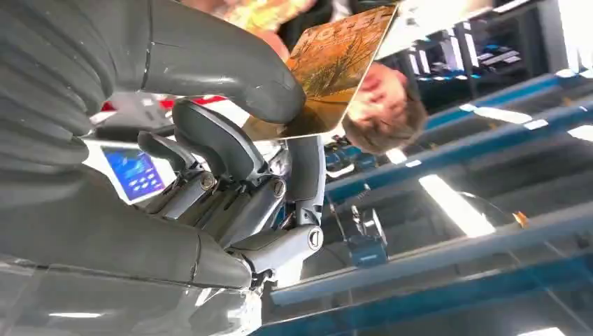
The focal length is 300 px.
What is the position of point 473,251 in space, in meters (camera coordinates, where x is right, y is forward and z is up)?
(1.295, 2.202, -0.598)

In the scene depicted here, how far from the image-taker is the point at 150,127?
124.4 centimetres

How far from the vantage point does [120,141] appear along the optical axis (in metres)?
1.13

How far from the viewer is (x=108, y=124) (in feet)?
3.99

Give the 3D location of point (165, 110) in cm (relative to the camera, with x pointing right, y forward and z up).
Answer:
(-60.0, 137.4, 27.0)

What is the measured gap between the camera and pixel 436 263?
226.6cm

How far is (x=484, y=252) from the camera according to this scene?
219.5 cm

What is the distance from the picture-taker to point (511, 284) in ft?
6.35

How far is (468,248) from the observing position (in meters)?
2.20

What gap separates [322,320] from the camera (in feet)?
7.01

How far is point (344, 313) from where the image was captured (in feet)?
6.91
